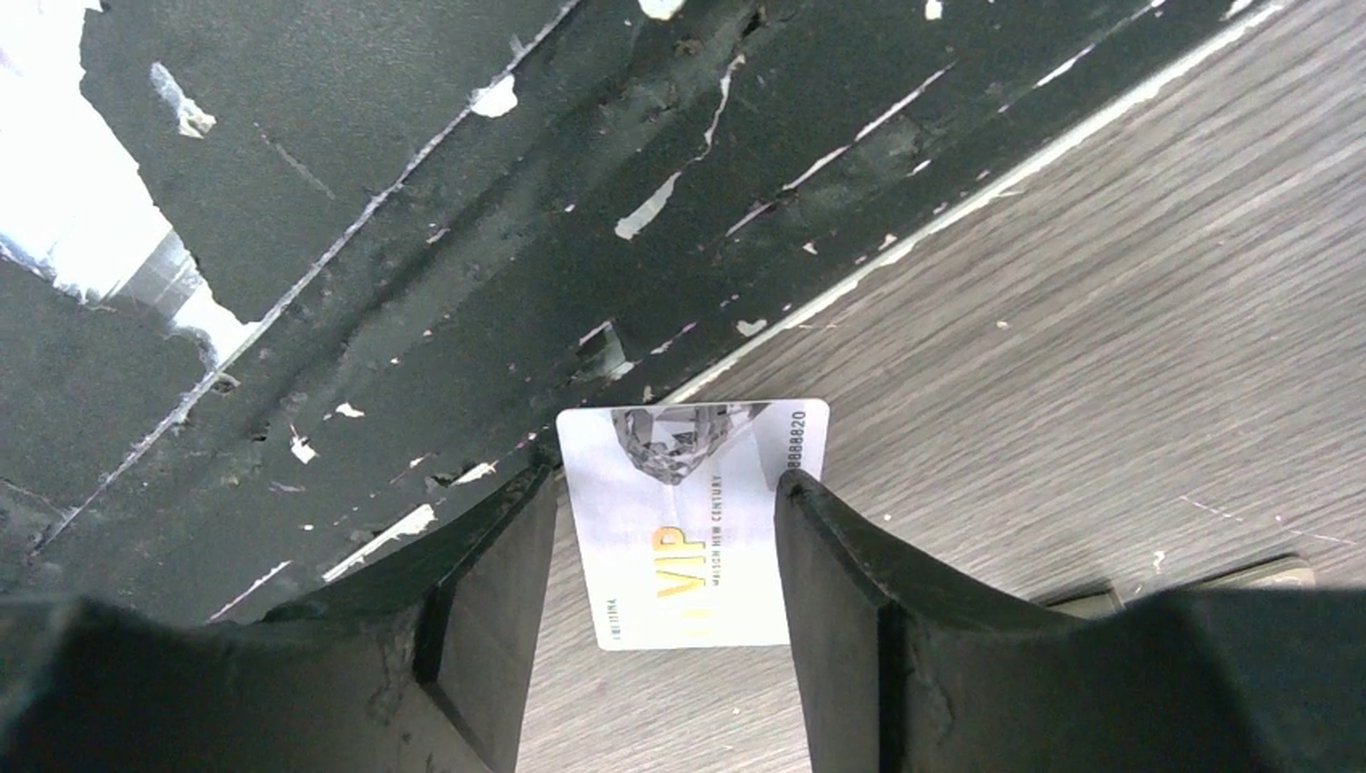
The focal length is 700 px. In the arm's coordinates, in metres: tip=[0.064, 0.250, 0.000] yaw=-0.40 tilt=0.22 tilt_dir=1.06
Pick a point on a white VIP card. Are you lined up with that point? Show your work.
White VIP card: pixel (675, 467)
Going straight down, the gripper lands at: (660, 479)
Error right in the picture ≈ 0.003 m
Error up in the picture ≈ 0.003 m
Picture right, in the arm's axes = (cos(yaw), sin(yaw)) = (cos(-0.40), sin(-0.40)) = (0.921, -0.389)
Picture up, in the arm's axes = (-sin(yaw), cos(yaw)) = (0.389, 0.921)
Move = error right * picture right + error up * picture up = 0.003 * (0.921, -0.389) + 0.003 * (0.389, 0.921) = (0.004, 0.002) m
Goal = tip + move = (0.064, 0.250) + (0.004, 0.002) = (0.068, 0.252) m
Distance to move = sqrt(0.004^2 + 0.002^2) = 0.004 m
Lined up (within 0.02 m)? 0.004 < 0.02, so yes
